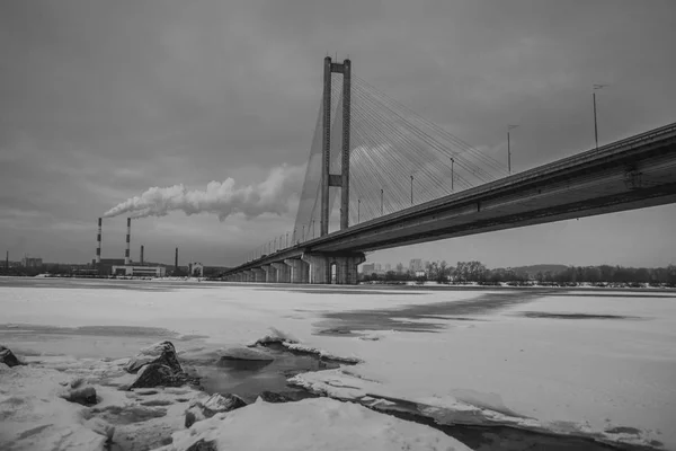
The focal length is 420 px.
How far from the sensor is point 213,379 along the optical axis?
713 cm

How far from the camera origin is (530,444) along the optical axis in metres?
4.51

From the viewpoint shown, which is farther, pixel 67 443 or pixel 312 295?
pixel 312 295

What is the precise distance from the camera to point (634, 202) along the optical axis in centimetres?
4047

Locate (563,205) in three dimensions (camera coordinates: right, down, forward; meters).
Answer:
(23.56, -2.06, 43.31)

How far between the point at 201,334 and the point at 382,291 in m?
38.6

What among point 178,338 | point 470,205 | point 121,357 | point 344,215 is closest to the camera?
point 121,357

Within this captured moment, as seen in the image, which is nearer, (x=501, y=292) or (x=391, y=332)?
(x=391, y=332)

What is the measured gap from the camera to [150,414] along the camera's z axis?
5375 mm

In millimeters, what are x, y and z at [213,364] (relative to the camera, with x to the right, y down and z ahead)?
(-2473, 2764, 8250)

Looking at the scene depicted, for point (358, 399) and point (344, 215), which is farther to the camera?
point (344, 215)

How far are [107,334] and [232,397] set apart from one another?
316 inches

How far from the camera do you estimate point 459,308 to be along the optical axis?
22.3 m

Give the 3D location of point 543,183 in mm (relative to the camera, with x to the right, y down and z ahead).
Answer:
(18690, -3840, 37750)

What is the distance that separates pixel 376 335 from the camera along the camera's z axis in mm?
11367

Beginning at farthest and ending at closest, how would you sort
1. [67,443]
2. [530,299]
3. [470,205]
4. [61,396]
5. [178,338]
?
[470,205] → [530,299] → [178,338] → [61,396] → [67,443]

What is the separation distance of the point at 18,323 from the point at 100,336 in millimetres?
4742

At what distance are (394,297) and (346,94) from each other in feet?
161

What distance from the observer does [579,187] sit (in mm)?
35125

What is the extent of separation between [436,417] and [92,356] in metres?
6.98

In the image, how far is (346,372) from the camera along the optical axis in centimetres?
741

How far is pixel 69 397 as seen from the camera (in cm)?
556

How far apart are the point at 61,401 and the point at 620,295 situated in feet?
157
